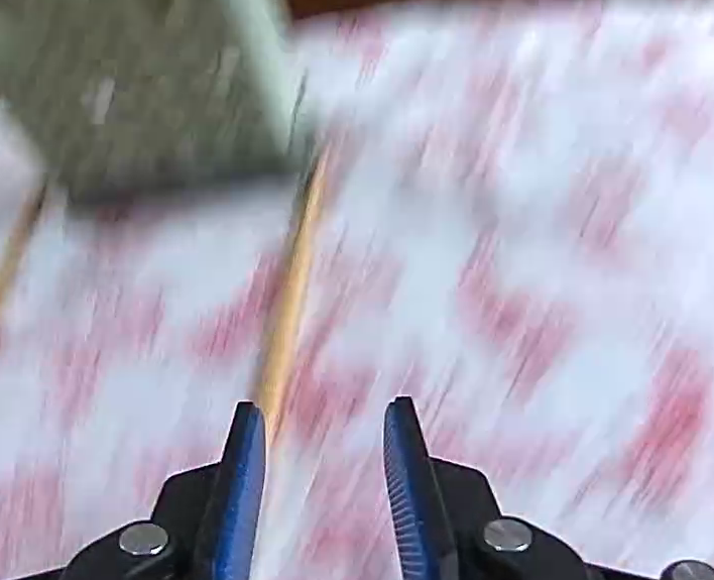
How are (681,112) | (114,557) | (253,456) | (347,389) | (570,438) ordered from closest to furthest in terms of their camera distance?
(114,557), (253,456), (570,438), (347,389), (681,112)

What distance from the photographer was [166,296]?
24.8 centimetres

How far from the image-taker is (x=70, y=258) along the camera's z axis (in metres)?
0.28

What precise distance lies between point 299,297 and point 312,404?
0.154 ft

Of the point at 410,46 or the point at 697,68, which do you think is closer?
the point at 697,68

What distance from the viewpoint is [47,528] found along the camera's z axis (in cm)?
18.6

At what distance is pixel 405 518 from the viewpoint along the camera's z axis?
92 millimetres

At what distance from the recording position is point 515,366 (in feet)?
0.64

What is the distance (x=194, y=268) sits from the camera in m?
0.25

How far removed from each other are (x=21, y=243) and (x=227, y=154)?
0.13 metres

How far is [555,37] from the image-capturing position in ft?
1.05

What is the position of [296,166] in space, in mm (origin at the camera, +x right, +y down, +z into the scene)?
(-26, -54, 270)

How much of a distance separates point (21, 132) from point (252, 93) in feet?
0.37

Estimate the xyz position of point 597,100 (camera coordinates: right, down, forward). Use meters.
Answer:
(0.118, -0.091, 0.278)

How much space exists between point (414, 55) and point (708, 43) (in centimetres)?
17.3

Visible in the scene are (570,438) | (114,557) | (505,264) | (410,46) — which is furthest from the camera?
(410,46)

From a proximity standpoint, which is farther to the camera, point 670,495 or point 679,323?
point 679,323

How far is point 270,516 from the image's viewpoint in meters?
0.18

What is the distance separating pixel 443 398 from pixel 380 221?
0.09 m

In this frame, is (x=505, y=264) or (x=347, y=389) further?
(x=505, y=264)

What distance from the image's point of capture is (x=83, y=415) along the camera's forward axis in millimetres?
215

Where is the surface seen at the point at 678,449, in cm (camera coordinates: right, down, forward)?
(9.6, 4.8, 16.4)

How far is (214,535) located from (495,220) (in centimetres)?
18.4
